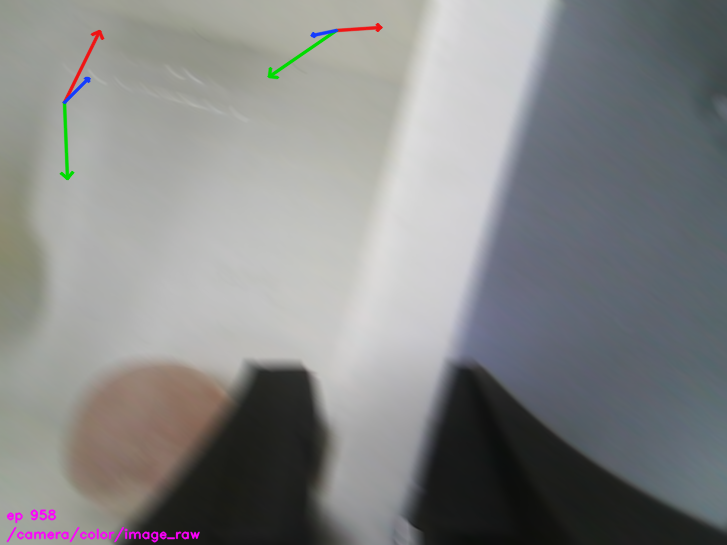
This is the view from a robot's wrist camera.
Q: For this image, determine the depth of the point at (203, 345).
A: I'd say 314 mm.
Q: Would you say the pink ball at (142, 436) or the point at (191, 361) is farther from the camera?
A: The point at (191, 361) is further away.
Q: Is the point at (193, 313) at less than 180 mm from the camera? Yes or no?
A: No
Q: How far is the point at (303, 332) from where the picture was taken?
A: Maybe 320 mm.
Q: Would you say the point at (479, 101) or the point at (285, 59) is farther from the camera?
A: the point at (285, 59)
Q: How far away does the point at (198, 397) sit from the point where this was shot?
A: 278 mm.
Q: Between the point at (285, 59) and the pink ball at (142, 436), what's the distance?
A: Around 217 mm, point to point.
